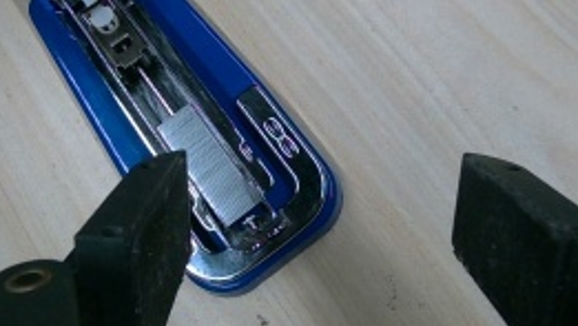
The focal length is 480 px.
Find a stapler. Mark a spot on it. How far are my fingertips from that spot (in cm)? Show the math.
Where the fingertips would meet: pixel (318, 185), depth: about 11.2 cm
Stapler: pixel (171, 96), depth: about 16.4 cm
Forward = object depth - fingertip depth = 16.4 - 11.2 = 5.2 cm
Right of the fingertips: about -4.6 cm
Down from the fingertips: about -2.7 cm
Distance = sqrt(forward^2 + right^2 + down^2) = sqrt(5.2^2 + (-4.6)^2 + (-2.7)^2) = 7.4 cm
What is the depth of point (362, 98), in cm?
16.6
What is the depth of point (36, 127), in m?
0.18
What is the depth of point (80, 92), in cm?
17.0
